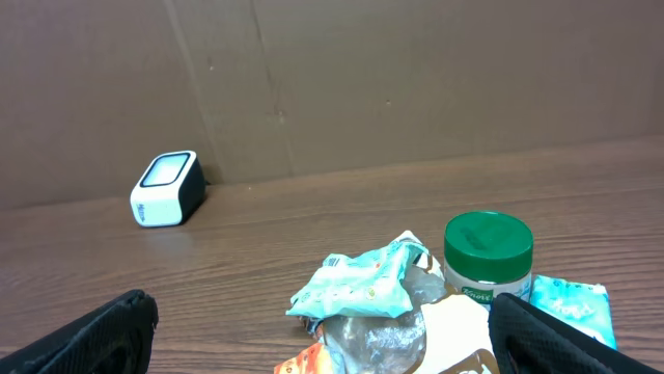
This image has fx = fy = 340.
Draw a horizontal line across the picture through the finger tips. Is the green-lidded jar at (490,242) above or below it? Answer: The green-lidded jar at (490,242) appears above the finger tips in the picture.
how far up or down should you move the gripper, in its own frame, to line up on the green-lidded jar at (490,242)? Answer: You'd move 74 mm down.
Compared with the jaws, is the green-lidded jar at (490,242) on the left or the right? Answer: Hmm, right.
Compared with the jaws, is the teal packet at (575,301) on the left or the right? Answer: Hmm, right.
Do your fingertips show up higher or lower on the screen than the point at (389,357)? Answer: The fingertips are higher in the image.
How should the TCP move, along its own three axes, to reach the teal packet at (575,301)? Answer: You'd move 189 mm right, 117 mm down and 126 mm forward.
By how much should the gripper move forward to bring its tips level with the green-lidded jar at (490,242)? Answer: Close to 144 mm.
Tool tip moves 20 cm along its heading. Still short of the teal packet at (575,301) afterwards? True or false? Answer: false
